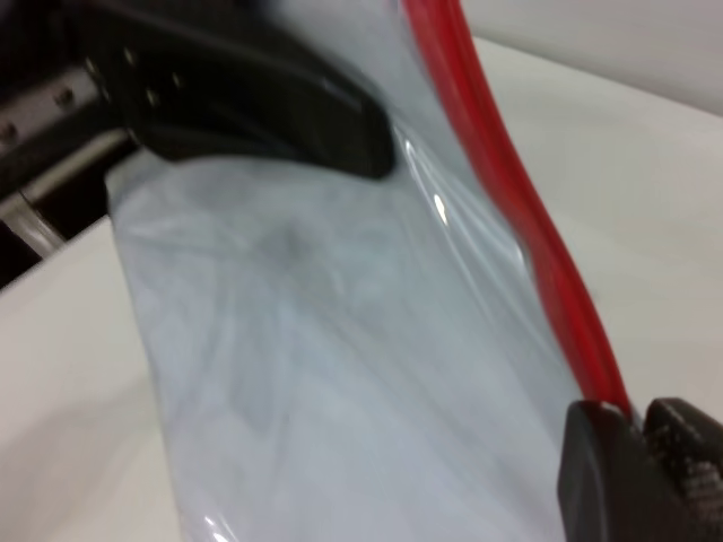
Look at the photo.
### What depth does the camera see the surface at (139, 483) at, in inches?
Close to 14.4 in.

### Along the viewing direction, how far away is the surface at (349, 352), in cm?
36.7 cm.

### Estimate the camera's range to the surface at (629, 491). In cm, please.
8.9 cm, roughly.

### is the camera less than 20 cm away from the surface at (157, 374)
No

